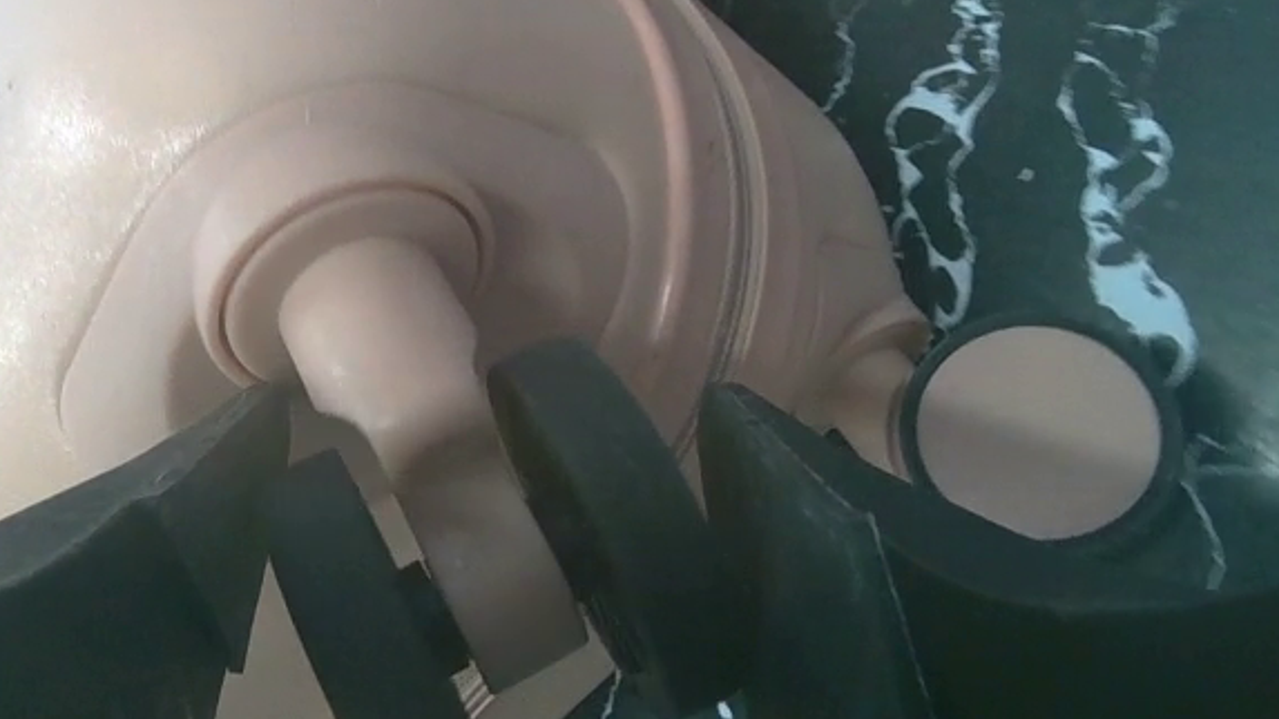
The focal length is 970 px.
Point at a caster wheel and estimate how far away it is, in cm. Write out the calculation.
Location: (606, 492)
Edges: (535, 347), (713, 704)
Apparent size = √((713 - 535)² + (704 - 347)²) = 399 px
Real size ≈ 5.0 cm
Distance from the camera = focal length · real size / apparent size = 970 · 5.0 / 399 = 12.2 cm
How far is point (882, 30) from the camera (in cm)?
30.0
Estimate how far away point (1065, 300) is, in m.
0.252
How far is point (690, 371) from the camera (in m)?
0.188
